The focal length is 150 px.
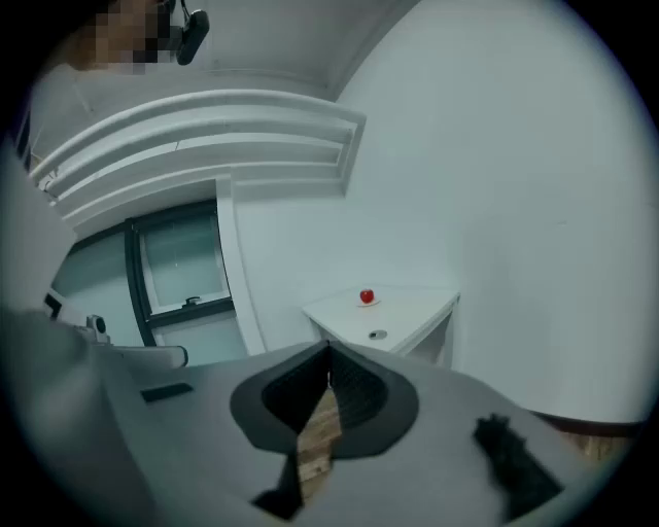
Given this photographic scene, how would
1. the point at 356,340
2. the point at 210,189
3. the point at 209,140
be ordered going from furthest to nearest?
the point at 210,189, the point at 209,140, the point at 356,340

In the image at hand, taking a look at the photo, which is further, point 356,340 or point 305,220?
point 305,220

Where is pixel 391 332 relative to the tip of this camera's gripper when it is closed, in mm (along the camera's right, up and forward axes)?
(233, -209, 422)

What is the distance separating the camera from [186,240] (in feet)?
3.518

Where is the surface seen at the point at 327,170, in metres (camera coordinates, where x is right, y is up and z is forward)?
(-0.030, 0.892, 1.374)

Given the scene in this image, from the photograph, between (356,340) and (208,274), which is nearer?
(356,340)

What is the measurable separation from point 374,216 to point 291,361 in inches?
46.83

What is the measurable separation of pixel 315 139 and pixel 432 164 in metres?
1.024

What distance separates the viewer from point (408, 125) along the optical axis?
0.694 m

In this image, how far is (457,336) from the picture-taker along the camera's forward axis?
0.704m

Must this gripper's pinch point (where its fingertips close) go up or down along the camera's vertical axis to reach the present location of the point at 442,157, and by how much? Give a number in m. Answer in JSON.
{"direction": "up", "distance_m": 0.590}

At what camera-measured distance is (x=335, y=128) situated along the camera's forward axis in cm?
103.6

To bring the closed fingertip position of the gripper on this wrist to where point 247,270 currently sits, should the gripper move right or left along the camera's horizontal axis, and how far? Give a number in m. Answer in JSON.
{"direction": "left", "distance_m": 0.577}

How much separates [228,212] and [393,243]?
3.878ft

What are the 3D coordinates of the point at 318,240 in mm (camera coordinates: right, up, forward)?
(-102, 183, 1264)

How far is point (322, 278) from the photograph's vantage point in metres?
1.248

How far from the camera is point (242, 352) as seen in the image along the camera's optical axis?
3.922 ft

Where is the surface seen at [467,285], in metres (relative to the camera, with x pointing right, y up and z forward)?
(0.699, -0.118, 0.640)

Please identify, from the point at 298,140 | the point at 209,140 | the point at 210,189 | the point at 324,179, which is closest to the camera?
the point at 209,140

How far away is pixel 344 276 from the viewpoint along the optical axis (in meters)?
1.334

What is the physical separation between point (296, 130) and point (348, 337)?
4.578ft

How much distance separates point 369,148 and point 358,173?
21.7 centimetres

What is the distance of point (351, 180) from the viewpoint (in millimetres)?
1272

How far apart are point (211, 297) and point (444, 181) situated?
1.835 metres

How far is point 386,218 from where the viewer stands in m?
1.042

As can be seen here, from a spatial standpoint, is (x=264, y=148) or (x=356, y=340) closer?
(x=356, y=340)

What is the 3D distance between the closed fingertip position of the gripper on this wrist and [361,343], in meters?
0.489
